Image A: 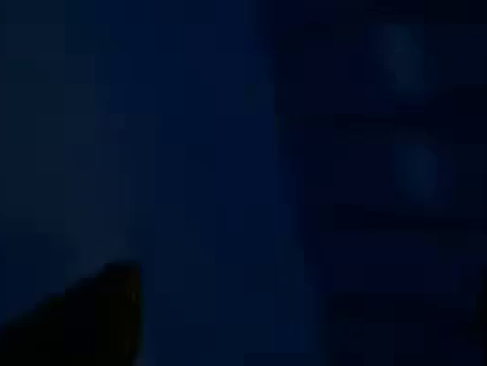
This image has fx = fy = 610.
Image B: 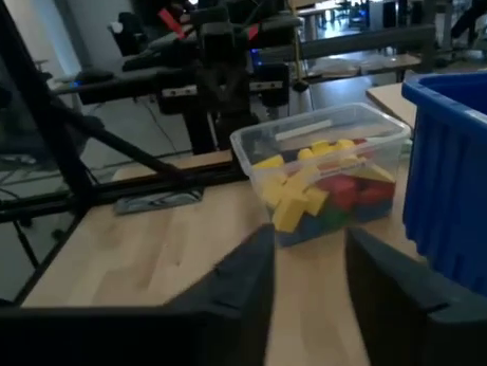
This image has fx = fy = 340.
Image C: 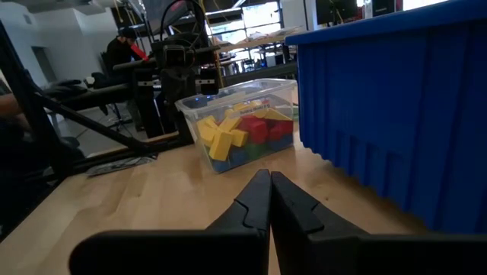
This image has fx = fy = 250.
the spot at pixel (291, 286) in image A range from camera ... 8.6 inches
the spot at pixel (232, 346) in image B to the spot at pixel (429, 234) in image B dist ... 16.1 inches
